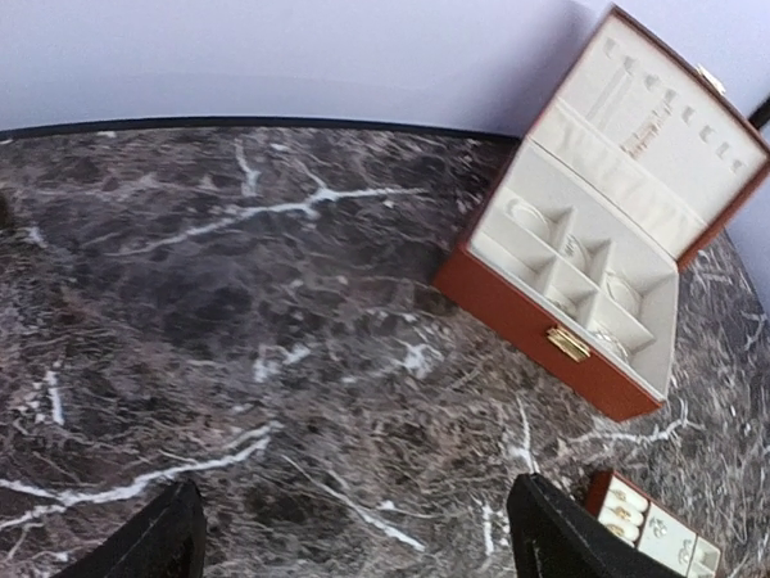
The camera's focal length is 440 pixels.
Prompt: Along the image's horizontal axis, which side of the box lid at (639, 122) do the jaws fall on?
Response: left

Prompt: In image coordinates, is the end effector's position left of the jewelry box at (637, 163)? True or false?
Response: True.

